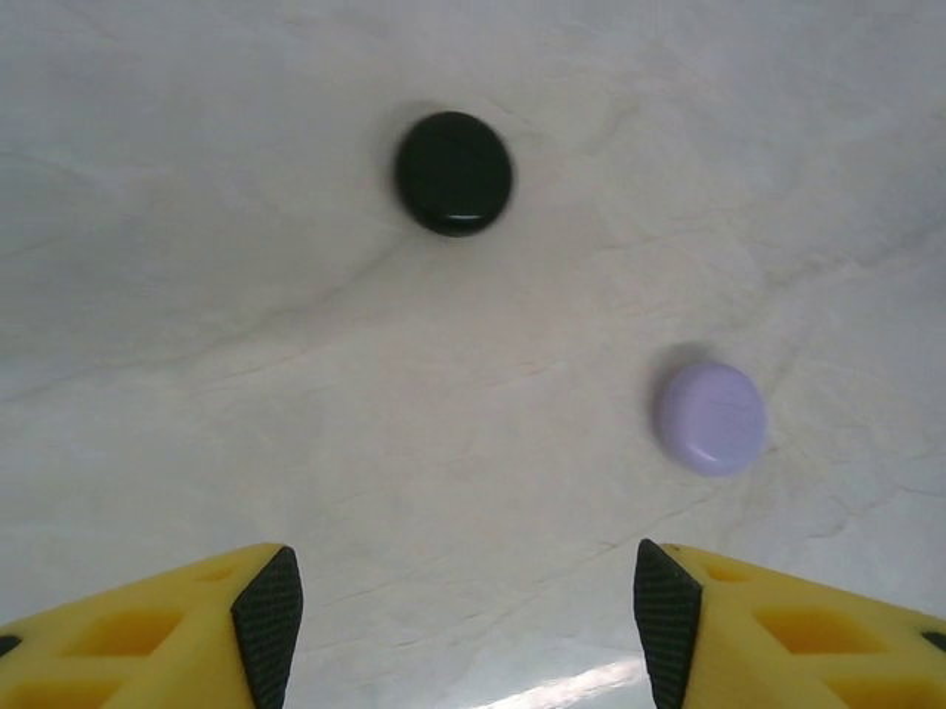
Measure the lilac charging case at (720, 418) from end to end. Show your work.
Real size: about 4.9 cm
Edge pixels: (652, 418), (766, 418)
Size in the image = 766 - 652 = 114 px
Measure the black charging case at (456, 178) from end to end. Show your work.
Real size: about 4.7 cm
Edge pixels: (409, 130), (496, 218)
Size in the image = sqrt((496 - 409)^2 + (218 - 130)^2) = 124 px
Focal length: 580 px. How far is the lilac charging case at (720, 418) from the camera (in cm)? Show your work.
Distance from the camera = focal length * real size / size in the image = 580 * 4.9 / 114 = 24.9 cm
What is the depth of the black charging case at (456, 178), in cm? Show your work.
Distance from the camera = focal length * real size / size in the image = 580 * 4.7 / 124 = 22.0 cm
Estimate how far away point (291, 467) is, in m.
0.21
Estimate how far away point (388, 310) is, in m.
0.23
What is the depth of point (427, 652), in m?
0.21
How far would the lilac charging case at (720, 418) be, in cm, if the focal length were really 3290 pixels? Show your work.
Distance from the camera = focal length * real size / size in the image = 3290 * 4.9 / 114 = 141.4 cm
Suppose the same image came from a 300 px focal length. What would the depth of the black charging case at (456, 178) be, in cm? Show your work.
Distance from the camera = focal length * real size / size in the image = 300 * 4.7 / 124 = 11.4 cm
